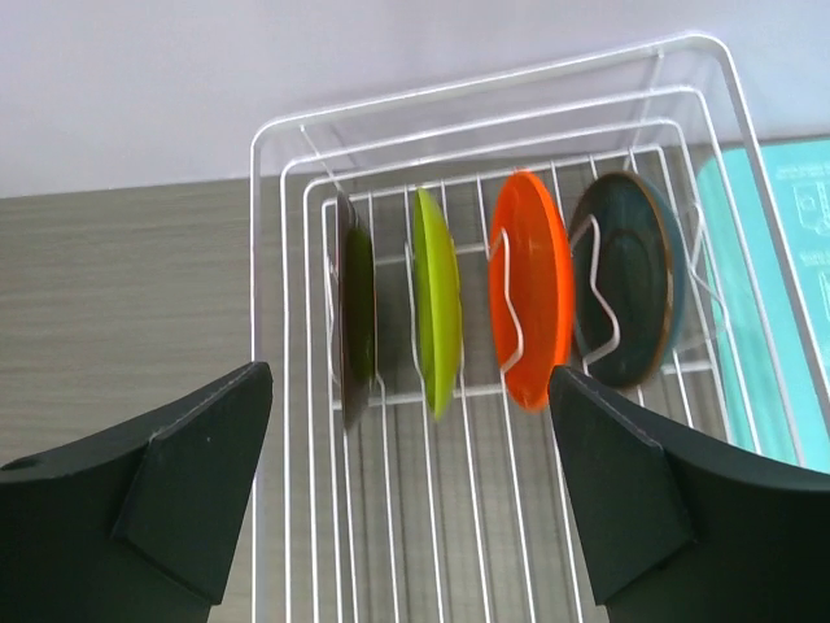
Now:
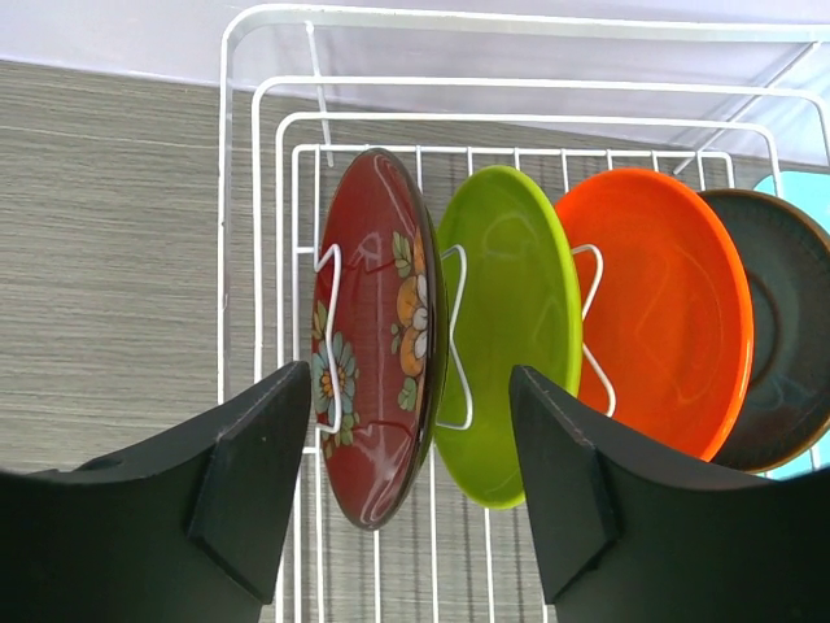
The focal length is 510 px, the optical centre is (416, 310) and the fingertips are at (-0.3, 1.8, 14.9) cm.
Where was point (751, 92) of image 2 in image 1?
[640, 96]
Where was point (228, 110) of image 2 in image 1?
[257, 192]
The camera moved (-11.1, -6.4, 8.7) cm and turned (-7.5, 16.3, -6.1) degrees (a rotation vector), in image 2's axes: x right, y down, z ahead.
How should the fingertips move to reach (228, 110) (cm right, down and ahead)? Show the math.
In image 1: (257, 192)
Lens distortion: small
Corrected for the turn = (257, 192) rotated by (7.5, -16.3, 6.1) degrees = (86, 67)
Shift in x = 86 − 228 = -142 px
Pixels from centre = 86 − 416 = -330 px
Depth = (focal length × move right − pixels from centre × move ahead) / shift = (510 × (-11.1) − (-330) × 8.7) / (-142) = (-5661 − (-2871)) / (-142) = -2790 / (-142) = 19.6 cm
Right of the camera = (x − centre x) × depth / focal length = (228 − 416) × 19.6 / 510 = -7.2 cm
Down from the camera = (y − centre y) × depth / focal length = (110 − 310) × 19.6 / 510 = -7.7 cm
Offset = (right, down, depth) − fingertips = (-7.2, -7.7, 19.6) − (-0.3, 1.8, 14.9) = (-6.9, -9.5, 4.7) cm
Is that point where the fingertips would close? no
